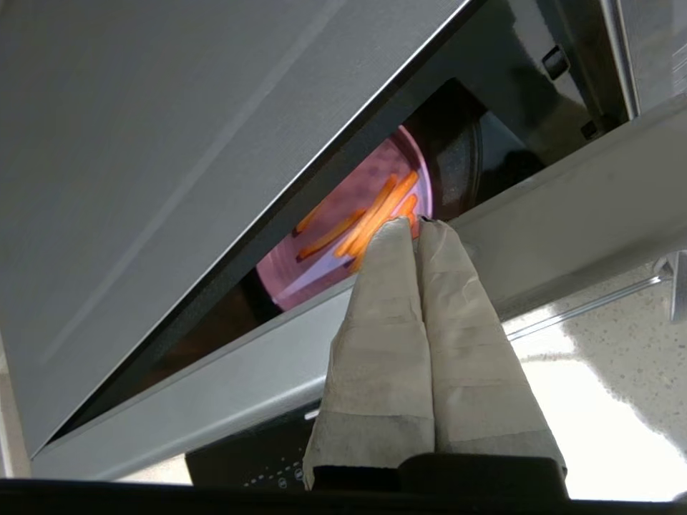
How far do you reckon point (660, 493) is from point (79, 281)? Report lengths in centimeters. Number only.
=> 42.3
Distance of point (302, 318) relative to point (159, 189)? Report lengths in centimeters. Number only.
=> 10.4
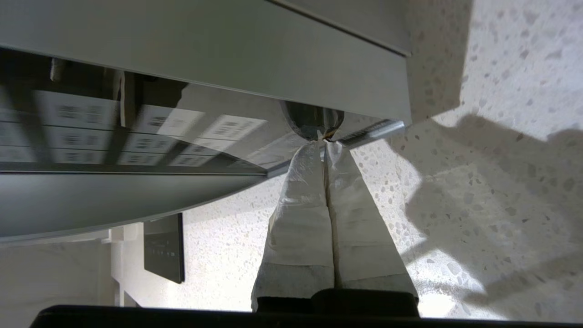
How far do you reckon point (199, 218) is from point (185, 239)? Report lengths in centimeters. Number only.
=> 7.6
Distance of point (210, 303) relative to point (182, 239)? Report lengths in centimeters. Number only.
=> 12.4
